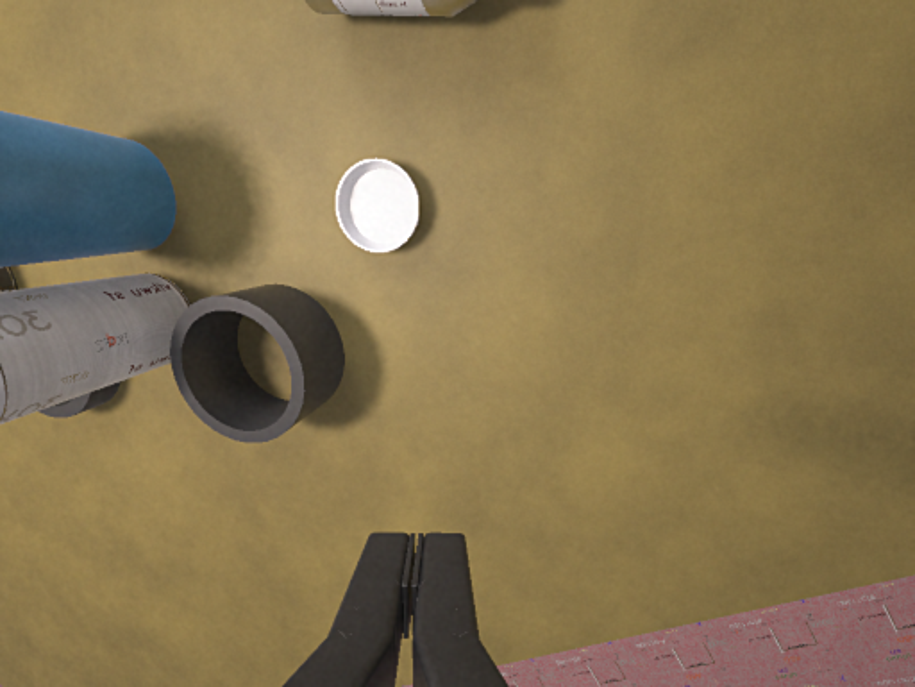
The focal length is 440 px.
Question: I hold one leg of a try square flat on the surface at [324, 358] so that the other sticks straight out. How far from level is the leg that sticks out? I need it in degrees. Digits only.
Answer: 0

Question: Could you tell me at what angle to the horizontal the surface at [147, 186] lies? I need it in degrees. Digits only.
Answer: 87

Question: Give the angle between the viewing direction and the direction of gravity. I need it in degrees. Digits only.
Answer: 21

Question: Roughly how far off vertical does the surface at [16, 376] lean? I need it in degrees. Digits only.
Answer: 0

